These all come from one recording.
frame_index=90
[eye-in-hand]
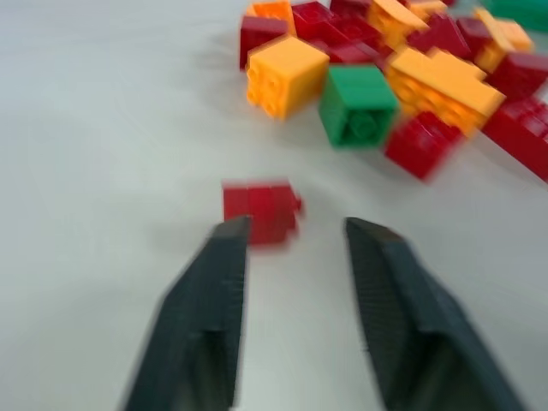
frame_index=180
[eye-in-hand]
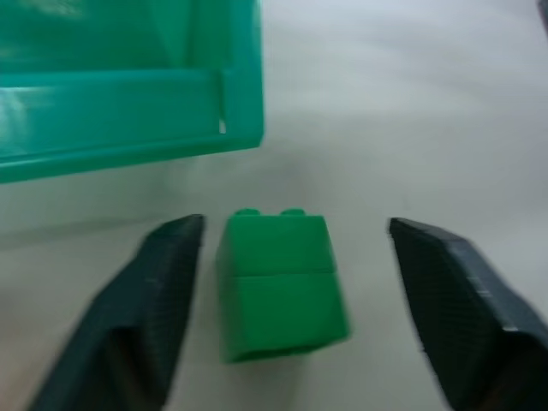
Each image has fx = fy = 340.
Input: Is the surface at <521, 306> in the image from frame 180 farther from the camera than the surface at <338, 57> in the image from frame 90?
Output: no
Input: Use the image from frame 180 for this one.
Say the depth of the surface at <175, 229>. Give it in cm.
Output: 8.7
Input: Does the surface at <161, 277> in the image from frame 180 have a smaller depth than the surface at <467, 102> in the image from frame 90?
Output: yes
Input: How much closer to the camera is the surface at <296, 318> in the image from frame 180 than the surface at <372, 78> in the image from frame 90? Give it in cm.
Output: 10.2
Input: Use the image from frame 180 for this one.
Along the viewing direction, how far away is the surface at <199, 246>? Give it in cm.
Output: 10.0
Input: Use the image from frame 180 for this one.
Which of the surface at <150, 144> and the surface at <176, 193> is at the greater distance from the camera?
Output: surface at <176, 193>
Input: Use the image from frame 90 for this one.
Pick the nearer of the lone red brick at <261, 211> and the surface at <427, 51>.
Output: lone red brick at <261, 211>
